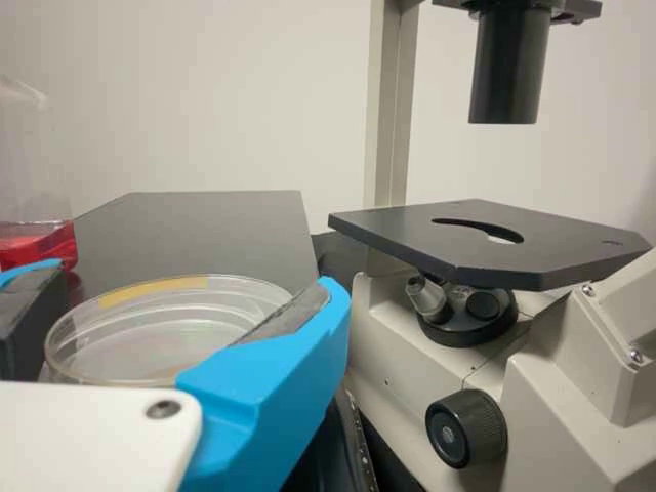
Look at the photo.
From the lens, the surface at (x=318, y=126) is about 1.012 m away.
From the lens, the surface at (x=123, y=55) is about 0.920 m away.
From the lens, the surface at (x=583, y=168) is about 0.933 m away.
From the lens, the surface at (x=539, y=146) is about 1.000 m away.
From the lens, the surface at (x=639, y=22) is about 0.815 m away.
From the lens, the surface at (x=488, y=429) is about 0.269 m away.
